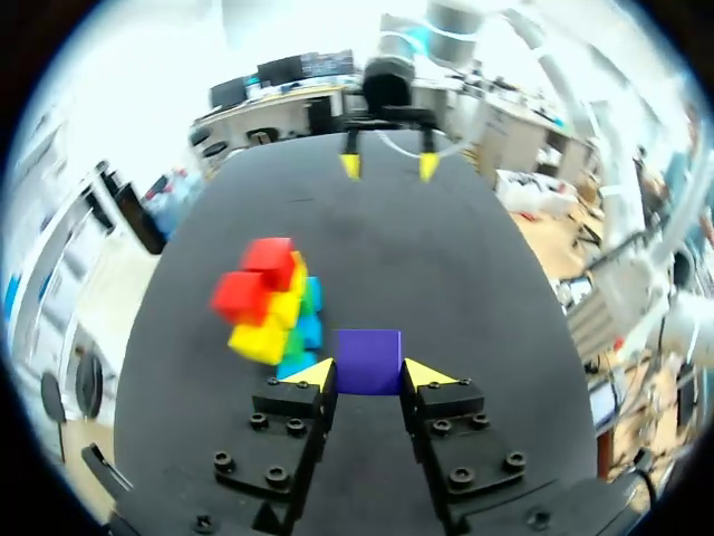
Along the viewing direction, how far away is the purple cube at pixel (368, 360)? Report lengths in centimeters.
10.2 centimetres
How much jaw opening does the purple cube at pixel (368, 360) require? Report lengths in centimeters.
3.0 centimetres
